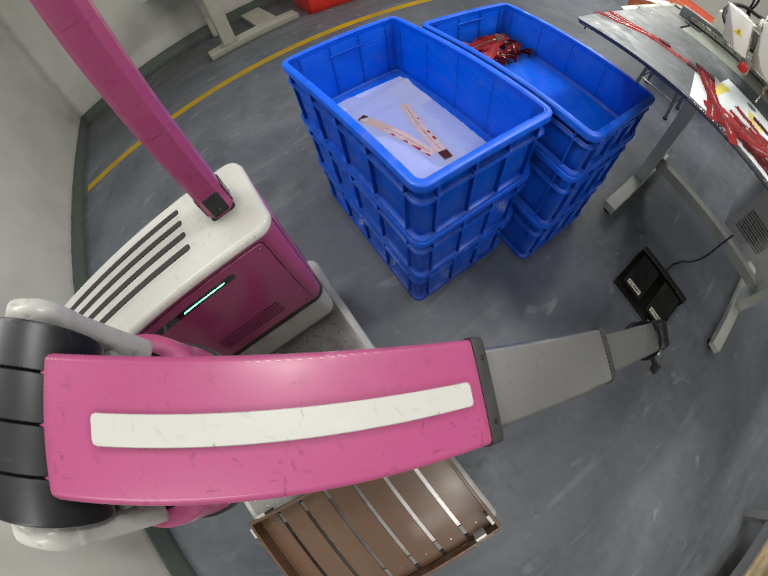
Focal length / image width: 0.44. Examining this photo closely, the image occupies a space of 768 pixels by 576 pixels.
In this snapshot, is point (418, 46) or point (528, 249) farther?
point (528, 249)

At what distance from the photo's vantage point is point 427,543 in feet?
2.074

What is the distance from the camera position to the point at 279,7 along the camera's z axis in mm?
2125

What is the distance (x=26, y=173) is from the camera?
3.283 ft

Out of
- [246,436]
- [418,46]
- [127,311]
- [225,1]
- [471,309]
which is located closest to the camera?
[246,436]

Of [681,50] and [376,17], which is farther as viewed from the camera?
[376,17]

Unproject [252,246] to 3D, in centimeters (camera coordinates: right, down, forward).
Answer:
(-19.1, -6.0, 46.2)

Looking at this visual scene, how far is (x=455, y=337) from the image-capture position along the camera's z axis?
41.89 inches

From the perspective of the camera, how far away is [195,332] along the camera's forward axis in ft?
1.732

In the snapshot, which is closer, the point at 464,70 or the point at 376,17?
the point at 464,70

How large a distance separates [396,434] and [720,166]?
2410 mm

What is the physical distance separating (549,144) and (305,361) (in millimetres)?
763

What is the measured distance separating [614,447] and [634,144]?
143.9 centimetres

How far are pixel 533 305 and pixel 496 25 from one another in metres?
0.986

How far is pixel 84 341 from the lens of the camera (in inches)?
7.09

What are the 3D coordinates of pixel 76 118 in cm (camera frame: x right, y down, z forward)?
(-261.7, -144.2, 174.3)

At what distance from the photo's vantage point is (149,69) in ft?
6.524

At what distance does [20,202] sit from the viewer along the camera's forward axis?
0.917 m

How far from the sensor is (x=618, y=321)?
1.016 metres

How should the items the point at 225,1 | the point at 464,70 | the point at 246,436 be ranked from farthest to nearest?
1. the point at 225,1
2. the point at 464,70
3. the point at 246,436

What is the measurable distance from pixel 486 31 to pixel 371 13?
5.186ft

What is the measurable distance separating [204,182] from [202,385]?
31.0cm

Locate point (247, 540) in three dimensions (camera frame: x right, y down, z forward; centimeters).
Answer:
(-47.5, 87.8, 87.3)
